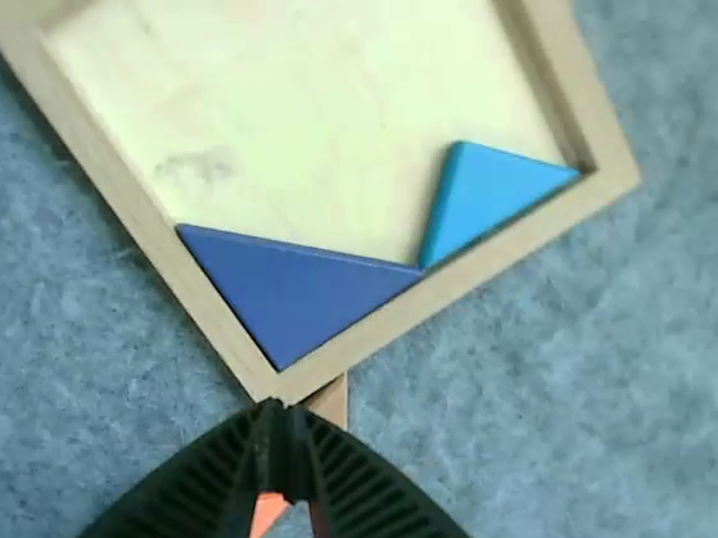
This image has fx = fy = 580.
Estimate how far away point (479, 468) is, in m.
0.18
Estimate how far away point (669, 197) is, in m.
0.17
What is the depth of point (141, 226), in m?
0.15
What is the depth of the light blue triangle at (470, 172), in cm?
16.3
